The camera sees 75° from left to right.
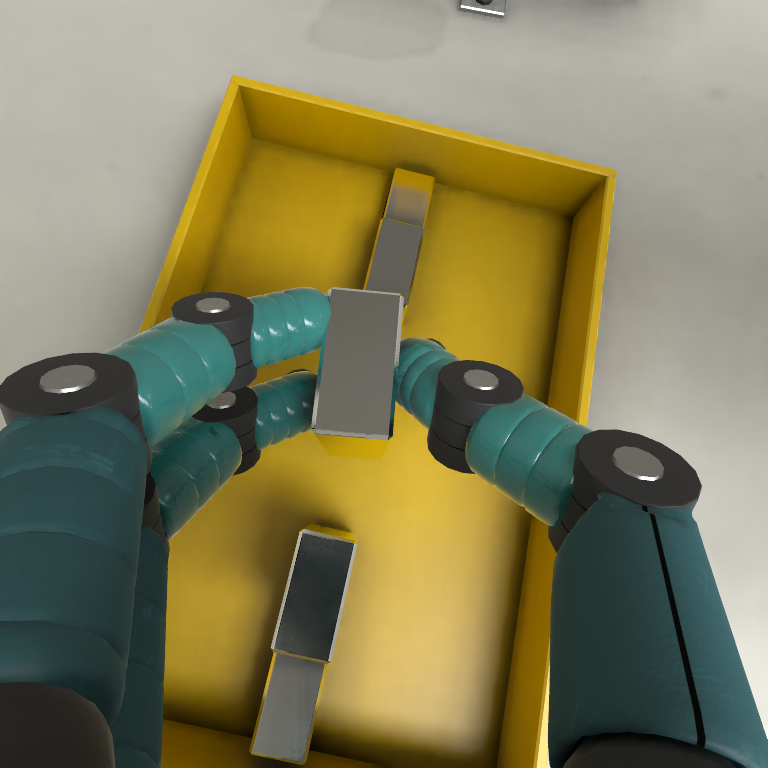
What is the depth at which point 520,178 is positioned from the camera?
213 millimetres

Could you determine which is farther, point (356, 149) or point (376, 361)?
point (356, 149)

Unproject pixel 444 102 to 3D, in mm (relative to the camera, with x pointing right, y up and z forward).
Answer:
(30, 139, 244)

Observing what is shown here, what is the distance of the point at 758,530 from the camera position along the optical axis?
207mm

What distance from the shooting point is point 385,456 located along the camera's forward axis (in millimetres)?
198

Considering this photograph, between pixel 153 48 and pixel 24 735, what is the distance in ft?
0.95

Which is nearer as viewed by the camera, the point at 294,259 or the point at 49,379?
the point at 49,379

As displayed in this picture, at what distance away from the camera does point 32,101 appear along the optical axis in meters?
0.23

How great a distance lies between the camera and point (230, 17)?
246 mm

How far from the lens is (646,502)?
76mm

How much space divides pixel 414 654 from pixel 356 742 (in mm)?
35

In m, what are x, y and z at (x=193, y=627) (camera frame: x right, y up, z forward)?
(-0.069, -0.088, 0.178)

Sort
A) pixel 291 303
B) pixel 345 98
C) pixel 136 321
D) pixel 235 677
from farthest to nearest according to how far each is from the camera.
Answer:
pixel 345 98 > pixel 136 321 > pixel 235 677 > pixel 291 303

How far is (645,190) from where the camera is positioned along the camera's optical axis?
0.24 m

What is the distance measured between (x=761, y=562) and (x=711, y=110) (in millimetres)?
222

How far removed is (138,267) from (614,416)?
21.4 cm

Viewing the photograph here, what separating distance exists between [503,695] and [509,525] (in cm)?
6.0

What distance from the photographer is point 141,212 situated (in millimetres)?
218

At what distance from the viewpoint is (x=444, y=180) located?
0.23 m

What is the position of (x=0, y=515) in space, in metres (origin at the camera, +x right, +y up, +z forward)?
(-0.039, -0.013, 0.050)

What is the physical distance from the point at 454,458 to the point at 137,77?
24.4 cm

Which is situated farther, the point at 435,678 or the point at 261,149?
the point at 261,149

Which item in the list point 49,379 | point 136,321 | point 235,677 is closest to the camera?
point 49,379
